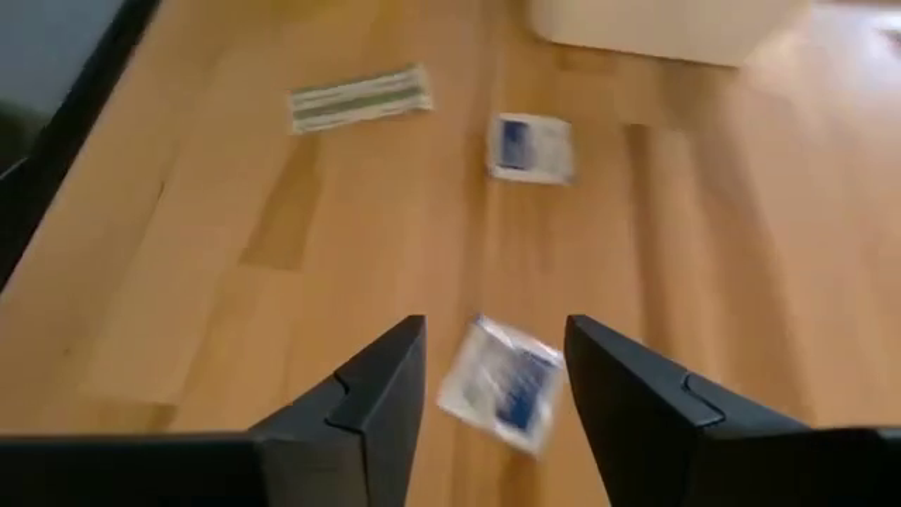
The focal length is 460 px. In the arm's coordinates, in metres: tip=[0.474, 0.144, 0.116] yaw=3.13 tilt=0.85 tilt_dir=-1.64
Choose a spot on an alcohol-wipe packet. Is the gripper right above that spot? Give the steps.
Alcohol-wipe packet: at (501, 385)
Going straight down, the gripper lands at: (464, 413)
Error right in the image: about 0.019 m
Error up in the image: about 0.013 m
Image right, in the arm's axes = (cos(yaw), sin(yaw)) = (cos(3.13), sin(3.13)) = (-1.000, 0.012)
Image up, in the arm's axes = (-sin(yaw), cos(yaw)) = (-0.012, -1.000)
Move = error right * image right + error up * image up = 0.019 * (-1.000, 0.012) + 0.013 * (-0.012, -1.000) = (-0.019, -0.013) m
New position = tip + move = (0.474, 0.144) + (-0.019, -0.013) = (0.455, 0.131) m
Length of the move = sqrt((-0.019)^2 + (-0.013)^2) = 0.023 m
Lined up (within 0.02 m)? 0.023 >= 0.02, so no
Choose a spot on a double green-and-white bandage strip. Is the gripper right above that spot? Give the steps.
Double green-and-white bandage strip: at (389, 93)
Going straight down, the gripper lands at: (464, 413)
Error right in the image: about -0.048 m
Error up in the image: about 0.191 m
Image right, in the arm's axes = (cos(yaw), sin(yaw)) = (cos(3.13), sin(3.13)) = (-1.000, 0.012)
Image up, in the arm's axes = (-sin(yaw), cos(yaw)) = (-0.012, -1.000)
Move = error right * image right + error up * image up = -0.048 * (-1.000, 0.012) + 0.191 * (-0.012, -1.000) = (0.046, -0.192) m
New position = tip + move = (0.474, 0.144) + (0.046, -0.192) = (0.520, -0.048) m
Length of the move = sqrt(0.046^2 + (-0.192)^2) = 0.197 m
Lined up (within 0.02 m)? 0.197 >= 0.02, so no
